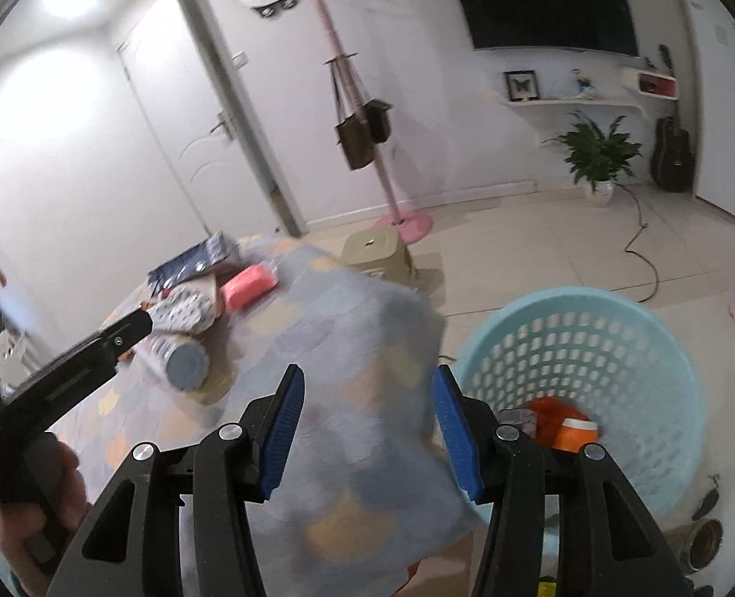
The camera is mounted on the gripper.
how far between the can at pixel x=183, y=362 and the spot at pixel x=193, y=262
In millimetres, please.
151 millimeters.
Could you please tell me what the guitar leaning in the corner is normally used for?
Playing music
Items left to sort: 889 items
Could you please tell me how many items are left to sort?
There are 889 items left to sort.
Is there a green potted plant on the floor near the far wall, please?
Yes, there is a green potted plant on the floor near the far wall.
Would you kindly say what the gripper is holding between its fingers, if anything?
Nothing, it is empty
